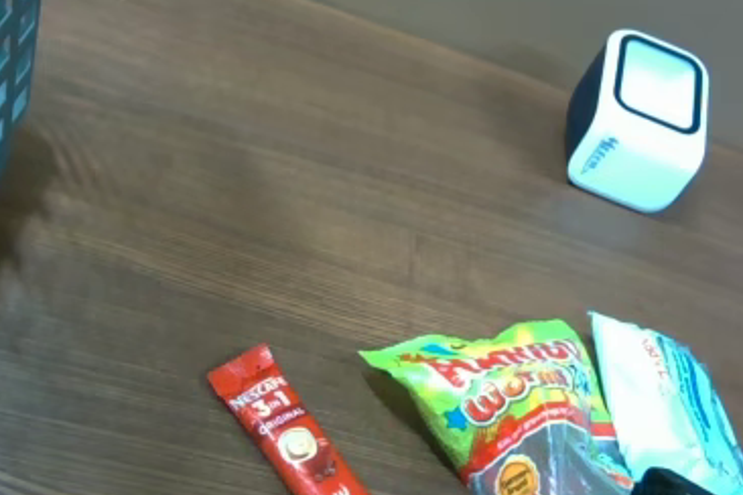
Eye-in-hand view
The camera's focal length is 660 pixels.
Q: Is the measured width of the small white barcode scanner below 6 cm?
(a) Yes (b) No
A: b
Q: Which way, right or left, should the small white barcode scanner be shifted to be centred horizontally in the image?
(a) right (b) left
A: b
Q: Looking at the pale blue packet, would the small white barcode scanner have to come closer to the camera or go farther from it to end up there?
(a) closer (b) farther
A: a
